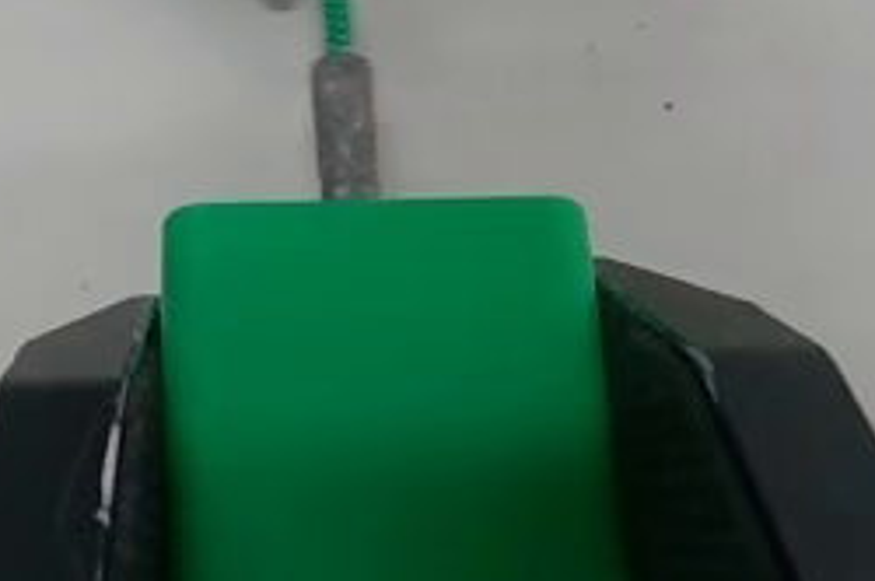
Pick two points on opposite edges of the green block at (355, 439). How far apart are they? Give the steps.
True size ≈ 2.6 cm
Edges: (169, 446), (607, 430)
Apparent size = √((607 - 169)² + (446 - 430)²) = 438 px
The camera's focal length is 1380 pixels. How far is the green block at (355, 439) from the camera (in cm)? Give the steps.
Distance from the camera = focal length × true size / apparent size = 1380 × 2.6 / 438 = 8.2 cm
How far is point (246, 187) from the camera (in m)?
0.12
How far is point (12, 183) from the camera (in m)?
0.12
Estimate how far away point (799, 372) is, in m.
0.07
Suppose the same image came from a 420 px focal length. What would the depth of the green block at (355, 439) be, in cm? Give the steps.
Distance from the camera = focal length × true size / apparent size = 420 × 2.6 / 438 = 2.5 cm
